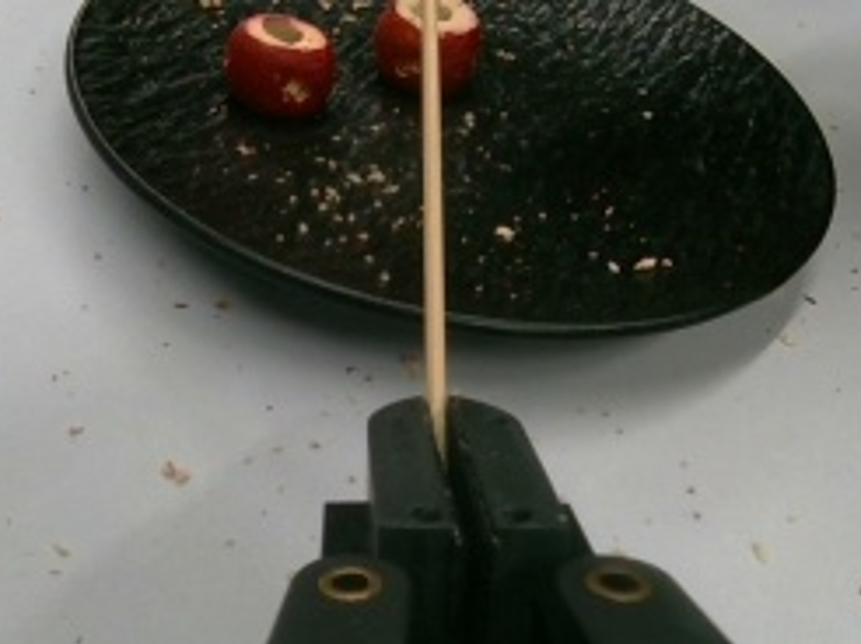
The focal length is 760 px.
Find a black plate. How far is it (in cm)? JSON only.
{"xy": [642, 180], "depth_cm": 20.7}
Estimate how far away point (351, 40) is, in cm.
23.7
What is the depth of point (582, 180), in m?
0.206
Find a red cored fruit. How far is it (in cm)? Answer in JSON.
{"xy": [281, 57], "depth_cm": 19.3}
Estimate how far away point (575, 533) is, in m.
0.078
